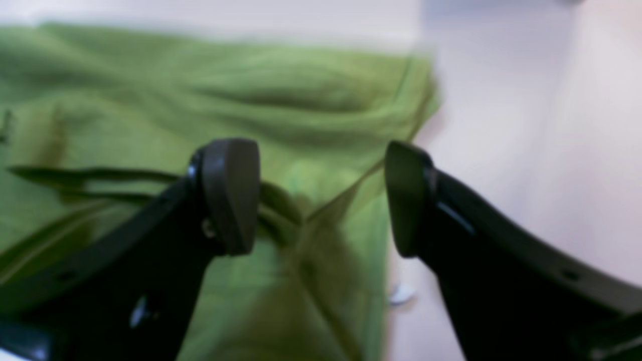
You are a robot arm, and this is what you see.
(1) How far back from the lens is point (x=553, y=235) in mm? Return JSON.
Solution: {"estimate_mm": 172}
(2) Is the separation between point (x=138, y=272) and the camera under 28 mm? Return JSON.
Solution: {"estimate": false}
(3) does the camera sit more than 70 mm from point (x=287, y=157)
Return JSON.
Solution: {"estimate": true}
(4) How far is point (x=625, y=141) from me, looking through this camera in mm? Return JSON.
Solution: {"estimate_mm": 199}
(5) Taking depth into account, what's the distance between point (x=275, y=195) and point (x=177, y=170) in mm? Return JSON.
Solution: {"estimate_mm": 46}
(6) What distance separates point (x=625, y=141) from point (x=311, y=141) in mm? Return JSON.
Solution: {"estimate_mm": 237}
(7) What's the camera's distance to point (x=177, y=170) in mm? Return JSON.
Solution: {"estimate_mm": 125}
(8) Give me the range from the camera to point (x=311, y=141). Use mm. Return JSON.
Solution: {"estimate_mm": 141}
